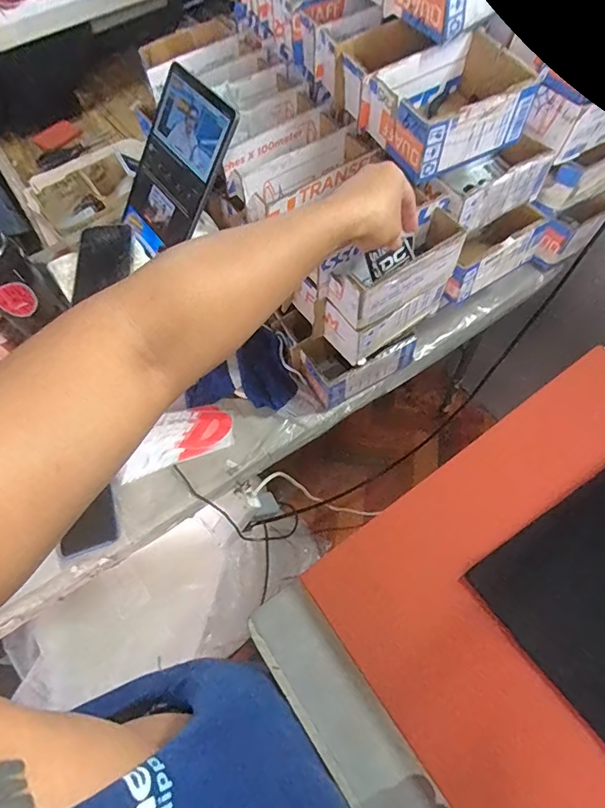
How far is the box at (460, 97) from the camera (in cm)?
56.3
